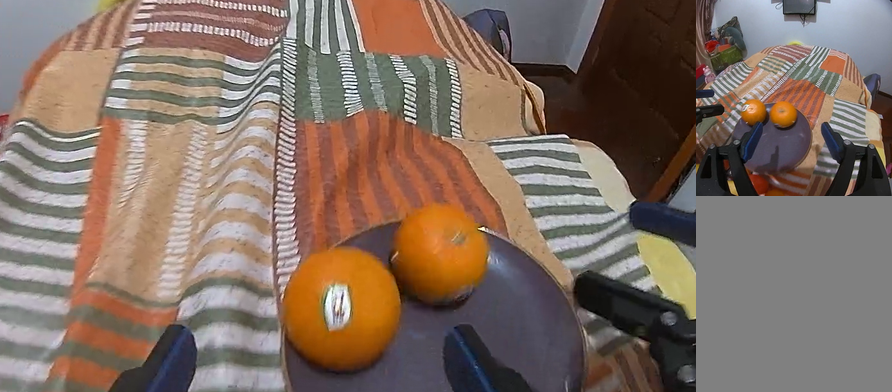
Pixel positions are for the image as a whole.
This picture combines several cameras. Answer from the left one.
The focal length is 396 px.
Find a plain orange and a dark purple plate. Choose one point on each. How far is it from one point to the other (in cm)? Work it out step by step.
Plain orange: pixel (441, 252), depth ≈ 22.7 cm
Dark purple plate: pixel (417, 390), depth ≈ 21.3 cm
Offset in the image plane ≈ 8.2 cm
Depth offset = 22.7 - 21.3 = 1.4 cm
Distance = √(offset in the image plane² + depth offset²) = √(8.2² + 1.4²) = 8.3 cm
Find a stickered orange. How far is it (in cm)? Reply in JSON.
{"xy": [341, 308], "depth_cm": 19.0}
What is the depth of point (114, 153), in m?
0.314
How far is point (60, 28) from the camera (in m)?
0.914
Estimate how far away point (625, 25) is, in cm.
134.1
